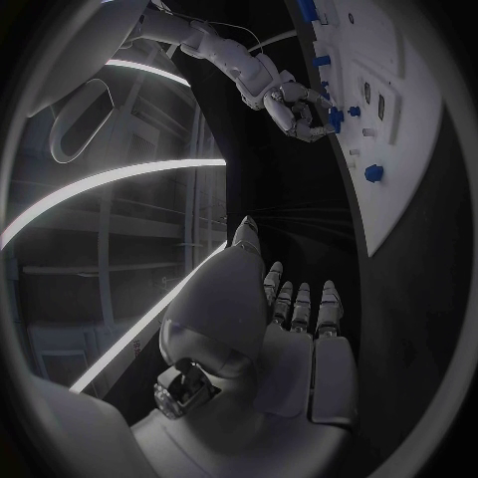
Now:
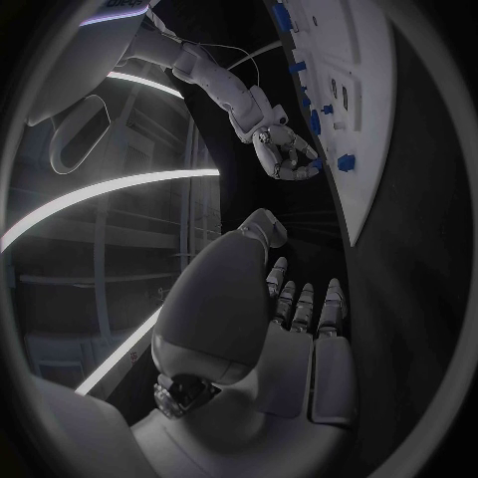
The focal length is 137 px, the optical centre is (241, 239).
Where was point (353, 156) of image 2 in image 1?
[382, 168]
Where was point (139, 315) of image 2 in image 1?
[143, 304]
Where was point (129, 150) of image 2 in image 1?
[134, 139]
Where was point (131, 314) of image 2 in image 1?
[135, 303]
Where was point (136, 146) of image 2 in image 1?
[141, 135]
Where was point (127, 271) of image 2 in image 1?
[132, 260]
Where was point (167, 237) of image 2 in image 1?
[172, 227]
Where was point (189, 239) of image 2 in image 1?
[194, 229]
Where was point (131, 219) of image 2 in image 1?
[136, 208]
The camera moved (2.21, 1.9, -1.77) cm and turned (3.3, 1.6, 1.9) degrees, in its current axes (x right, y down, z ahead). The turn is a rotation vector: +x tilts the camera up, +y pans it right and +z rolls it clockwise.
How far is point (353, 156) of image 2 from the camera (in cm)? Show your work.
Match in image 1: (382, 168)
Lens distortion: too large to triangulate
Estimated depth ~ 13.4 cm
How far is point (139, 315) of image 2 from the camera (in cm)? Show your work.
Match in image 1: (143, 304)
Lens distortion: too large to triangulate
Estimated depth ~ 169.2 cm
